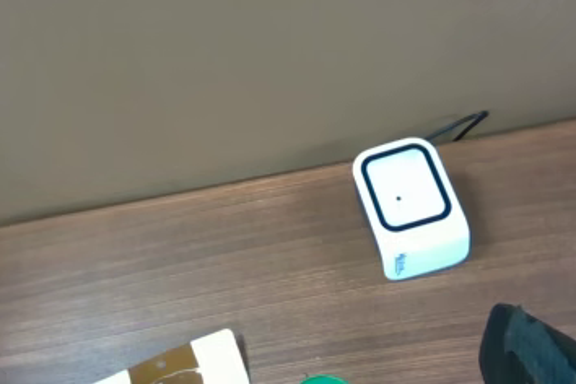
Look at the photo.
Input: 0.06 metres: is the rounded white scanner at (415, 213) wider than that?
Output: Yes
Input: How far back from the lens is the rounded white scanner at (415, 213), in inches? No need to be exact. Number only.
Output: 21
